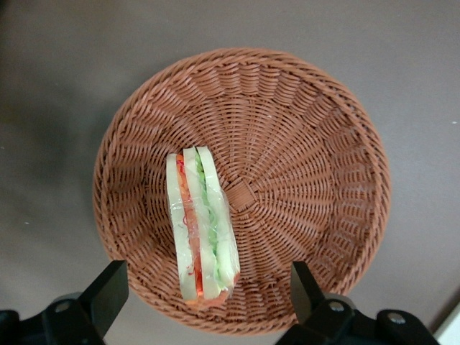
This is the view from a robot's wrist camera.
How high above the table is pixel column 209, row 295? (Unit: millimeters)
Its height is 123 millimeters.
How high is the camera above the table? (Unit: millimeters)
The camera is at 321 millimeters.
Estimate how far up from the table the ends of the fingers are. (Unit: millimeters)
The drop is 168 millimeters.
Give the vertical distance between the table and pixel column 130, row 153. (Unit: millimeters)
It's 31 millimeters up.
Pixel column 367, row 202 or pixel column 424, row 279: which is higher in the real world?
Pixel column 367, row 202 is higher.
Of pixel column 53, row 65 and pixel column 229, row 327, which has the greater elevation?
It's pixel column 229, row 327.
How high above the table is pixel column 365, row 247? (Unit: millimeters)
Its height is 57 millimeters.
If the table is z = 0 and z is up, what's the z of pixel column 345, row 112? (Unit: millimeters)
It's 56 millimeters up.
